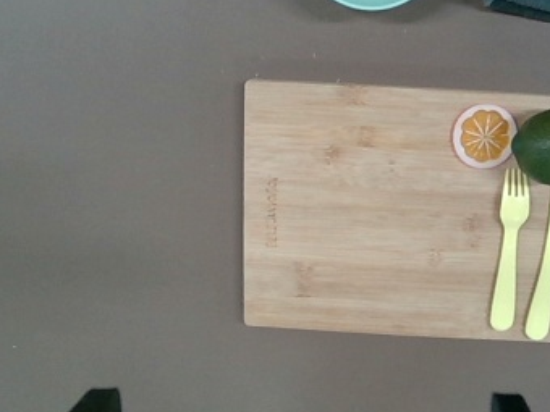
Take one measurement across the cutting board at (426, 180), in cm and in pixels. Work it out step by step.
Real size ≈ 23.6 cm
Edge pixels: (418, 335), (431, 89)
Size in the image = √((431 - 418)² + (335 - 89)²) = 246 px
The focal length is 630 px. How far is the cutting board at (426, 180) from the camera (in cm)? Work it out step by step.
Distance from the camera = focal length · real size / size in the image = 630 · 23.6 / 246 = 60.4 cm
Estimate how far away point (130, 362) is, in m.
0.639
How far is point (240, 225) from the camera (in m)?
0.598
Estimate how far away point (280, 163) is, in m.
0.568
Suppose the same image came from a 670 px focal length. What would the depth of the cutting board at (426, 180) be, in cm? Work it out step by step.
Distance from the camera = focal length · real size / size in the image = 670 · 23.6 / 246 = 64.3 cm
